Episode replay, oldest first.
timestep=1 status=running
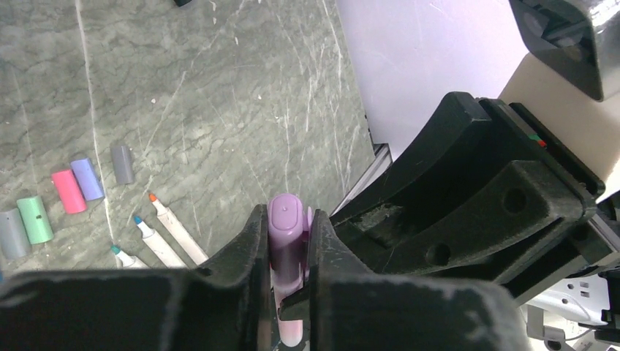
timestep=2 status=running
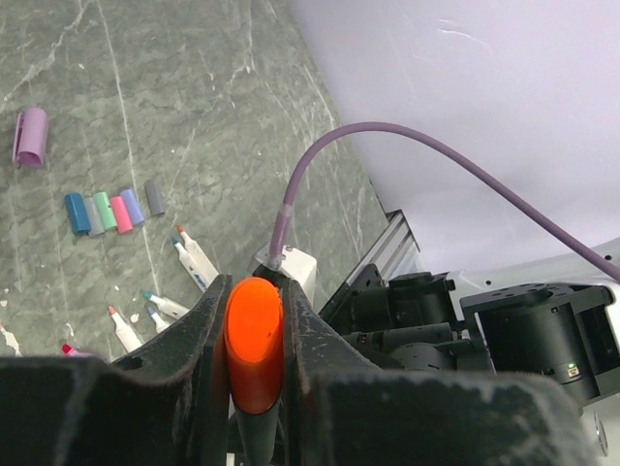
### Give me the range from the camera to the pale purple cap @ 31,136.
28.6cm

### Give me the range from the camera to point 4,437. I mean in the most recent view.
2.9cm

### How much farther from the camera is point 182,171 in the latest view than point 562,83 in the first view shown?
30.4cm

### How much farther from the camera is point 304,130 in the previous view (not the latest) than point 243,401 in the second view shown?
34.5cm

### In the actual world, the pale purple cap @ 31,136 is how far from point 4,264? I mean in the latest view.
9.3cm

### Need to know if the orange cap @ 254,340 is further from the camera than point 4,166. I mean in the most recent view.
Nope

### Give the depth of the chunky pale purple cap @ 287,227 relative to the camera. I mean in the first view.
11.3cm

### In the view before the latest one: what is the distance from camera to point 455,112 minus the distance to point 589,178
2.4cm

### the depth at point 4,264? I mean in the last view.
26.9cm

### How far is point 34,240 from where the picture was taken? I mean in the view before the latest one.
20.2cm

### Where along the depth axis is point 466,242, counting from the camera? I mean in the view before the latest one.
11.1cm

